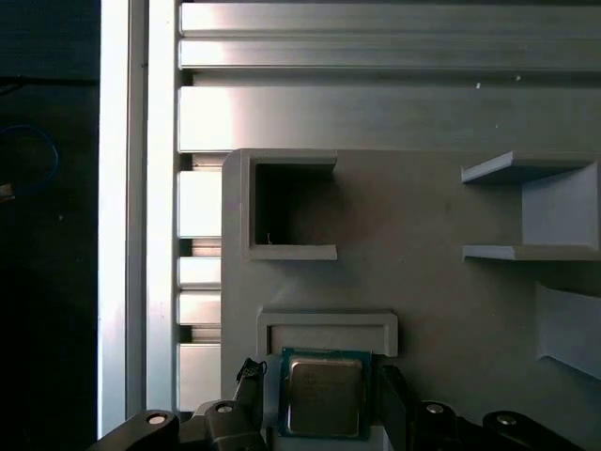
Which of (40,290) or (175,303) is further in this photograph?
(40,290)

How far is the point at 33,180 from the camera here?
3.366ft

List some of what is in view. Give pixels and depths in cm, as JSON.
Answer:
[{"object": "cpu", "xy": [323, 395], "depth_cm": 15.0}, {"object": "raised grey lip", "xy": [329, 323], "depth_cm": 15.4}]

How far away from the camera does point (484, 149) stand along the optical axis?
0.566 feet

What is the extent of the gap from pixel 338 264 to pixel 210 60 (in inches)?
4.43

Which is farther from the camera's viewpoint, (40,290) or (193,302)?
(40,290)

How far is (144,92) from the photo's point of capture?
0.175 metres

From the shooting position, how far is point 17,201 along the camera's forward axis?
1023 mm

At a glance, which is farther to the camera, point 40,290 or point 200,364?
point 40,290

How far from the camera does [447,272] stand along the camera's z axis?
16.6 centimetres

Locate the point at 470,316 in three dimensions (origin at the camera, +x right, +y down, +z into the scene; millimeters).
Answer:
(76, 39, 165)

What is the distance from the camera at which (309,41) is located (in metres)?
0.174

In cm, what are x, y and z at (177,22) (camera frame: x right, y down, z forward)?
(-5.9, -9.9, 17.5)

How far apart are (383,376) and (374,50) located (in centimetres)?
14.5

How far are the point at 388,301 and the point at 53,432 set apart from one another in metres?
1.226

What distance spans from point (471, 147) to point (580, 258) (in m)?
0.069

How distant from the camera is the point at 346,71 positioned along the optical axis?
17.5 centimetres

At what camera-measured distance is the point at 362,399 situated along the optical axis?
0.152 metres
